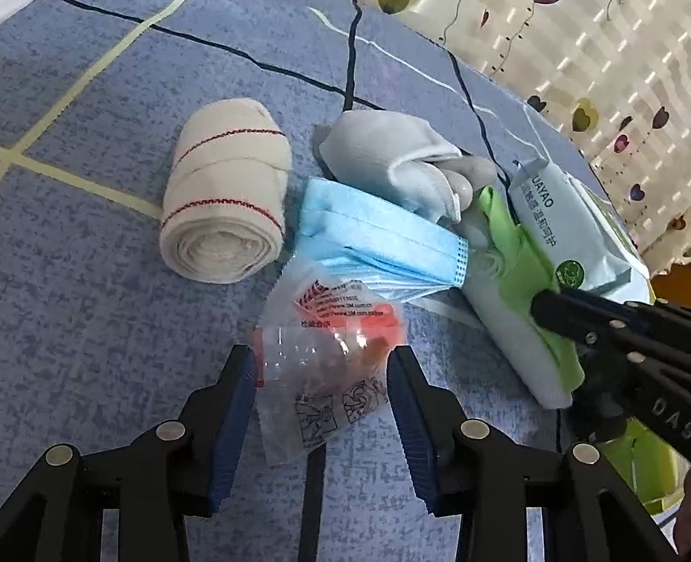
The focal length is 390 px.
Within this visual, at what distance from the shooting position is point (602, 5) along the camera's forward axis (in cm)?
41.9

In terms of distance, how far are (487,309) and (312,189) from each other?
113mm

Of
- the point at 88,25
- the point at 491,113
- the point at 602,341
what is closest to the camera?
the point at 602,341

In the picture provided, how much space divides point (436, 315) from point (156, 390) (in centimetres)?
13.9

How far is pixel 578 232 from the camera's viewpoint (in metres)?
0.250

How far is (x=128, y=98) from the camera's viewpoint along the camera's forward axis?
167 mm

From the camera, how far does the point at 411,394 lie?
96mm

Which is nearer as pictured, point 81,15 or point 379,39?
point 81,15

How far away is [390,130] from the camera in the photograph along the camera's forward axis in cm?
17.8

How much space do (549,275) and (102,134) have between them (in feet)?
0.758

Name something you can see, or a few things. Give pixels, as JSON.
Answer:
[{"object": "clear packet", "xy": [327, 358]}]

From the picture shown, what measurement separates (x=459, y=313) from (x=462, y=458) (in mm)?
137

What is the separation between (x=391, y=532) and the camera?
128 mm

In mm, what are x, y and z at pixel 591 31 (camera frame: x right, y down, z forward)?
(447, -425, 467)

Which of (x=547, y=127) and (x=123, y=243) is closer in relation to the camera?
(x=123, y=243)

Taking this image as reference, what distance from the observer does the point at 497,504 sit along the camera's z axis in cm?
5.8

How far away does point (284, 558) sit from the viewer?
0.106 meters

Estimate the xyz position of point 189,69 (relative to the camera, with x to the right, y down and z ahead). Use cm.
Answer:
(-9.7, -13.3, 20.2)
